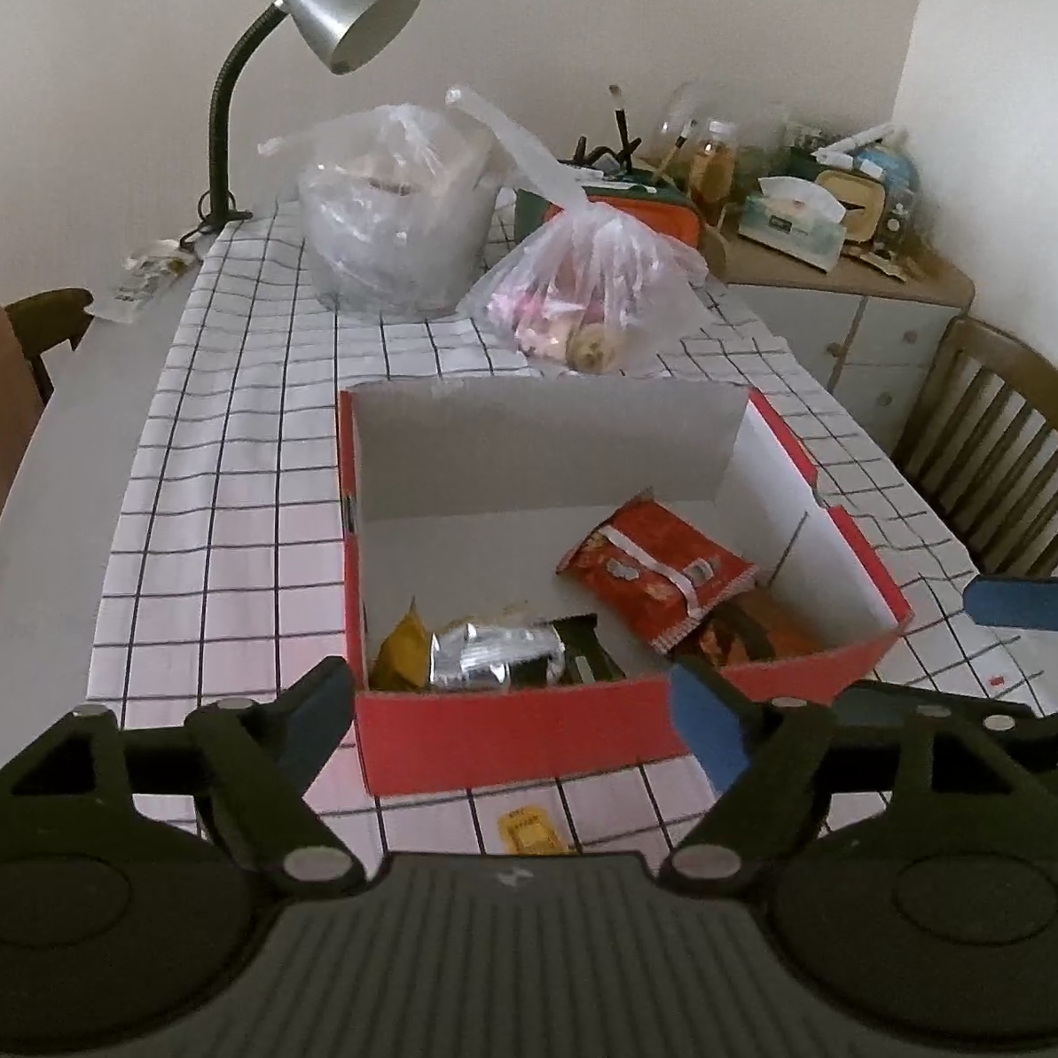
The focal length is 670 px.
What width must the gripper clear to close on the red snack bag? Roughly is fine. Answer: 0.09 m
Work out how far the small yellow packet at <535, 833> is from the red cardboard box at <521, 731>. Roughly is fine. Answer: 0.07 m
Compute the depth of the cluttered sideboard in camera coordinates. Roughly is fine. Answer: 0.89 m
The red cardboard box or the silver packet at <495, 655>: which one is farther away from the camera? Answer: The red cardboard box
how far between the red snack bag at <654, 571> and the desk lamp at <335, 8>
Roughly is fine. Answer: 0.61 m
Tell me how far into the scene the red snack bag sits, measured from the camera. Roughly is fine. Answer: 0.39 m
